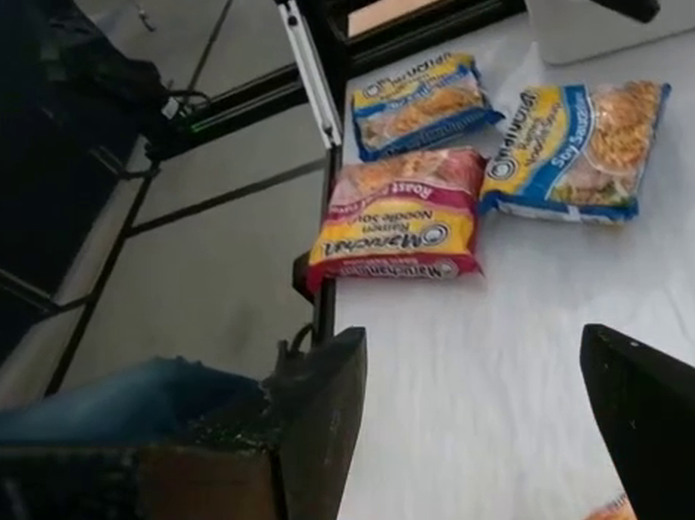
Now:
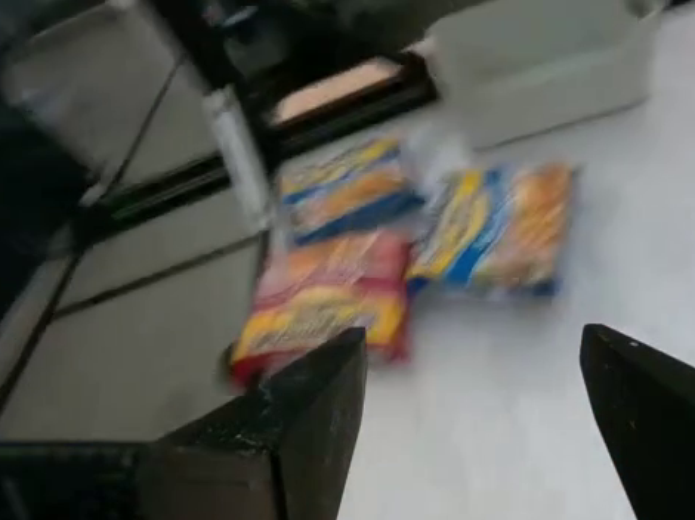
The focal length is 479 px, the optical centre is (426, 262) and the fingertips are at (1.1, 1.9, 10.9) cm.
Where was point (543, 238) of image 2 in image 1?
[626, 156]
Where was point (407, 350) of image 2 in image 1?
[477, 264]
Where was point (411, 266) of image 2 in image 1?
[485, 182]
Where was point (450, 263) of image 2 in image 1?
[525, 181]
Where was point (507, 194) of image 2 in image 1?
[590, 110]
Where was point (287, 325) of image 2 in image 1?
[360, 234]
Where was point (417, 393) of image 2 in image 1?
[483, 310]
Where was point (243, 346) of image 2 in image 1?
[318, 252]
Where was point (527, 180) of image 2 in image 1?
[611, 96]
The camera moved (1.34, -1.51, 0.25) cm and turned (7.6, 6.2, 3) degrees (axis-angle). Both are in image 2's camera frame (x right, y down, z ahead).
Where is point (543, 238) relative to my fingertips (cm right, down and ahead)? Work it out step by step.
In image 1: (626, 156)
Lens distortion: small
Corrected for the turn = (626, 156) rotated by (-7.6, -6.2, -3) degrees = (560, 215)
Parallax in y = 215 - 238 = -23 px
Pixels from centre = 215 - 262 = -47 px
Depth = (focal length × move down - pixels from centre × move ahead) / parallax = (479 × (-1.51) - (-47) × 0.25) / (-23) = (-723.29 - (-11.75)) / (-23) = -711.54 / (-23) = 30.9 cm
Right of the camera = (x - centre x) × depth / focal length = (543 - 426) × 30.9 / 479 = 7.5 cm
Down from the camera = (y - centre y) × depth / focal length = (238 - 262) × 30.9 / 479 = -1.5 cm
From the fingertips = (right, down, depth) - fingertips = (7.5, -1.5, 30.9) - (1.1, 1.9, 10.9) = (6.4, -3.4, 20.0) cm
Would the fingertips close on that exact spot? no
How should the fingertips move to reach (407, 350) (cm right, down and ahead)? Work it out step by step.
In image 1: (477, 264)
Lens distortion: small
Corrected for the turn = (477, 264) rotated by (-7.6, -6.2, -3) degrees = (427, 326)
Parallax in y = 326 - 350 = -24 px
Pixels from centre = 326 - 262 = 64 px
Depth = (focal length × move down - pixels from centre × move ahead) / parallax = (479 × (-1.51) - 64 × 0.25) / (-24) = (-723.29 - 16) / (-24) = -739.29 / (-24) = 30.8 cm
Right of the camera = (x - centre x) × depth / focal length = (407 - 426) × 30.8 / 479 = -1.2 cm
Down from the camera = (y - centre y) × depth / focal length = (350 - 262) × 30.8 / 479 = 5.7 cm
From the fingertips = (right, down, depth) - fingertips = (-1.2, 5.7, 30.8) - (1.1, 1.9, 10.9) = (-2.3, 3.8, 19.9) cm
Would the fingertips close on that exact spot? no
